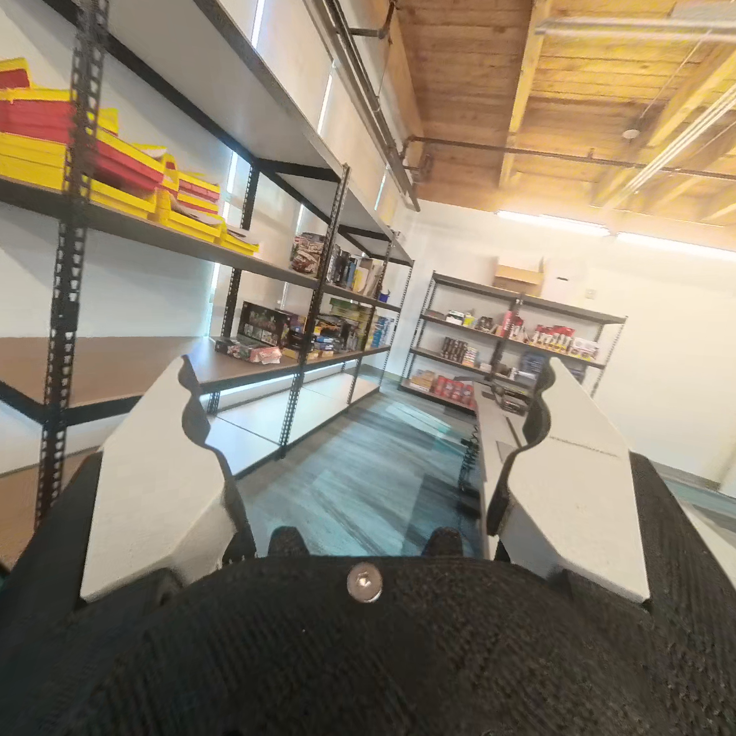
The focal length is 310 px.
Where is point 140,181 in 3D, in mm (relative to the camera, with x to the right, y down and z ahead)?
(-621, -510, 842)

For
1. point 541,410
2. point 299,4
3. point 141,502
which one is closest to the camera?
point 141,502

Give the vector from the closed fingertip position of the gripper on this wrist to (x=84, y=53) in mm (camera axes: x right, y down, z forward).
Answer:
(-579, -629, 478)

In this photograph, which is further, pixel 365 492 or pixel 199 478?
pixel 365 492

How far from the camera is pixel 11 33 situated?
3.054ft

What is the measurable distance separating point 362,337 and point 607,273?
12.042 ft

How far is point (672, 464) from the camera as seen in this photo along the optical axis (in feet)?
14.00

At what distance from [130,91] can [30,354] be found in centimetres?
109.1

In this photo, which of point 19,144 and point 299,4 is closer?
point 19,144

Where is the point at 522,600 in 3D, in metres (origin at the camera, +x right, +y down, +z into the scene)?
(0.024, 0.036, 0.048)

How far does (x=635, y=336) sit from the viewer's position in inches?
166.38

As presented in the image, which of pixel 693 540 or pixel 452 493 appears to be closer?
pixel 693 540

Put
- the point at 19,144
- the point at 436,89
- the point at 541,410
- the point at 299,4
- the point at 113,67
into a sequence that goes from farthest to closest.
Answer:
the point at 436,89
the point at 299,4
the point at 113,67
the point at 19,144
the point at 541,410

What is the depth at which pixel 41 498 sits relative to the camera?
828mm

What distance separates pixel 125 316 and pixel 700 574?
75.11 inches

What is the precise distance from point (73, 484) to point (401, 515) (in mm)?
1959

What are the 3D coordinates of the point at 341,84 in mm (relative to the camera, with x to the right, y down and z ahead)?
(-208, -2253, 2451)

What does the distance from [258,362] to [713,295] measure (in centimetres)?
554.9

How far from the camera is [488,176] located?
4539mm

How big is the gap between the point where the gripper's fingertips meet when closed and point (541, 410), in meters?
0.08

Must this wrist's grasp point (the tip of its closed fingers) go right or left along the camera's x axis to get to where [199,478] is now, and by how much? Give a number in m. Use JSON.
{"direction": "left", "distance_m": 0.039}

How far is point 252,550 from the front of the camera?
47.64 inches

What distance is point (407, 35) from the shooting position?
9.073 ft

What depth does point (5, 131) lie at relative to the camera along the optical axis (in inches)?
31.61

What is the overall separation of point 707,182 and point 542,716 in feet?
18.61

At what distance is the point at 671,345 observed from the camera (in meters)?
4.12

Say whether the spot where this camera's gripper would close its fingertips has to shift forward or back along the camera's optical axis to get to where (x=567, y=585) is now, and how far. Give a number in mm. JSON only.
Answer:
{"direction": "back", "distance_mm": 99}
